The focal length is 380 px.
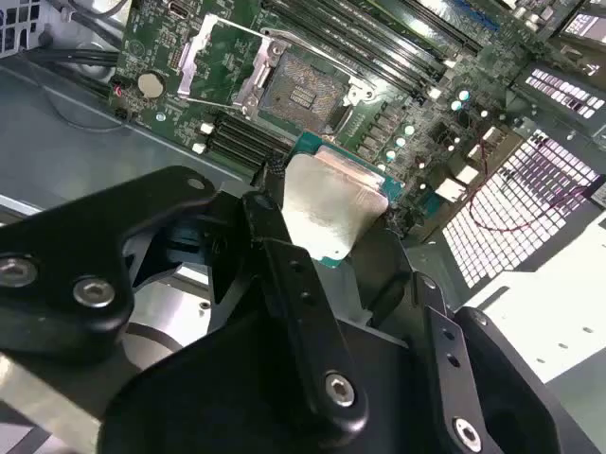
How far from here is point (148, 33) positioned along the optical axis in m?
0.285

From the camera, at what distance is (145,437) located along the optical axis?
0.052 metres

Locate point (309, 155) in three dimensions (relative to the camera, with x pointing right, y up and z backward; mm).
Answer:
(3, 26, -138)

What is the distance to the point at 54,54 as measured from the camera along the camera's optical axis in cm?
29.8

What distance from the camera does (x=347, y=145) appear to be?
33.4cm

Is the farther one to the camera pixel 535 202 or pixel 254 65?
pixel 254 65

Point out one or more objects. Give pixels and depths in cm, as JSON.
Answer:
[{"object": "cpu cover", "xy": [186, 58], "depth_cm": 24.7}]

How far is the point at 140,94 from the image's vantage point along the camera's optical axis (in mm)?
309

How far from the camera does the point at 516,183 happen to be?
27.9cm

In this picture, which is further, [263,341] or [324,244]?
[324,244]

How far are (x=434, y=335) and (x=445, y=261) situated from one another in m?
0.244

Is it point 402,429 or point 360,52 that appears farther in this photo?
point 360,52

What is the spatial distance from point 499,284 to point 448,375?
7.79 inches

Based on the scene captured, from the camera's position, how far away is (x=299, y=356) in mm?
65

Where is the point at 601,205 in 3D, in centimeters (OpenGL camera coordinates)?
(17.2, 1.1, -21.2)

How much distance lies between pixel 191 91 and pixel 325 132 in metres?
0.116

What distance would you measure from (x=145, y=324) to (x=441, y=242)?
0.296 m

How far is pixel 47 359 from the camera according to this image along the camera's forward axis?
0.057 meters
